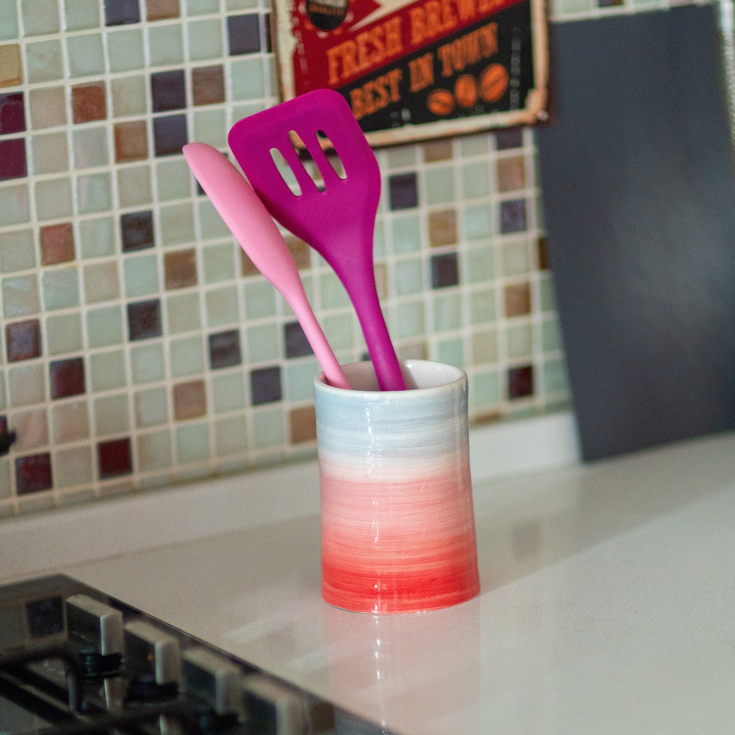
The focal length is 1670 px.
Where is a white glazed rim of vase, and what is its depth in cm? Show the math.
Pixel: (412, 376)
Edges: (314, 383), (465, 376)
Size in the image = sqrt((465 - 314)**2 + (383 - 376)**2) = 151 px
Actual size ~ 9.7 cm
Distance from the camera = focal length * actual size / size in the image = 1670 * 9.7 / 151 = 107.3 cm
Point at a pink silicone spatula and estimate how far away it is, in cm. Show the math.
Pixel: (329, 206)
Edges: (283, 103), (404, 389)
Size in the image = sqrt((404 - 283)**2 + (389 - 103)**2) = 311 px
Actual size ~ 19.2 cm
Distance from the camera = focal length * actual size / size in the image = 1670 * 19.2 / 311 = 103.1 cm
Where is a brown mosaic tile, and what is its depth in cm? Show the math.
Pixel: (57, 243)
Edges: (52, 264), (63, 222)
Size in the image = sqrt((63 - 52)**2 + (264 - 222)**2) = 43 px
Actual size ~ 3.0 cm
Distance from the camera = focal length * actual size / size in the image = 1670 * 3.0 / 43 = 116.5 cm
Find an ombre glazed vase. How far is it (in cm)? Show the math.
Pixel: (396, 490)
Edges: (398, 611), (403, 364)
Size in the image = sqrt((403 - 398)**2 + (611 - 364)**2) = 247 px
Actual size ~ 15.0 cm
Distance from the camera = focal length * actual size / size in the image = 1670 * 15.0 / 247 = 101.4 cm
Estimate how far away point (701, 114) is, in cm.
130.0
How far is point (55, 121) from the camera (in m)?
1.106
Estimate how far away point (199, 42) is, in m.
1.142
